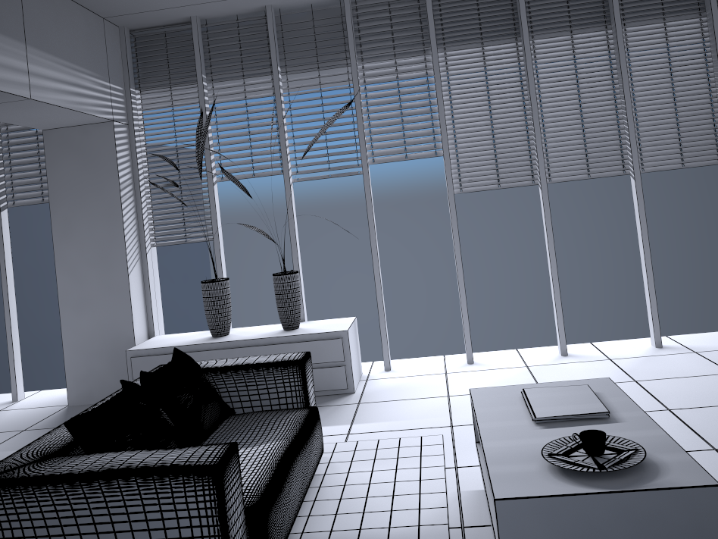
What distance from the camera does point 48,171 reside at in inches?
209

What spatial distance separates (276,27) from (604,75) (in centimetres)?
276

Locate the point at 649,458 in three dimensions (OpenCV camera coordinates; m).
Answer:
(0.94, 0.61, 2.26)

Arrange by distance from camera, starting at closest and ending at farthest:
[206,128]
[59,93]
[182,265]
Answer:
[59,93], [206,128], [182,265]

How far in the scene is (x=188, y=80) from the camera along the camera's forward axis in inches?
219

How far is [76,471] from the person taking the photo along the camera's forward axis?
88.9 inches

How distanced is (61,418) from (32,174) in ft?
6.97

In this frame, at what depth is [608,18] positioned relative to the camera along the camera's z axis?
5127 millimetres

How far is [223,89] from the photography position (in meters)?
6.10

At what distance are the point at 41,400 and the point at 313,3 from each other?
13.3 feet

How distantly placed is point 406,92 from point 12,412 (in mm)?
4068

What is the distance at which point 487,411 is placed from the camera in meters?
2.92

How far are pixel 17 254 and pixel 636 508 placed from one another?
11.8 m

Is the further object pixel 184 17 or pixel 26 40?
pixel 184 17

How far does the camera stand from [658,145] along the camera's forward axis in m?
5.21

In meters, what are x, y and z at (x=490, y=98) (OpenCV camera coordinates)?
(1.07, -1.38, 5.29)

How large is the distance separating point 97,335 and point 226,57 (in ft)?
8.17

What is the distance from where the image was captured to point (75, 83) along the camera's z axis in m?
4.67

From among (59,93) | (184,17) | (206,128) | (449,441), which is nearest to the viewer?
(449,441)

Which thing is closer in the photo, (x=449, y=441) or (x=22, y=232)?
(x=449, y=441)

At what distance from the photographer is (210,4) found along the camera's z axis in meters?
5.09

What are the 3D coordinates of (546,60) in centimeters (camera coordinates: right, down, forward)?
(151, -168, 522)
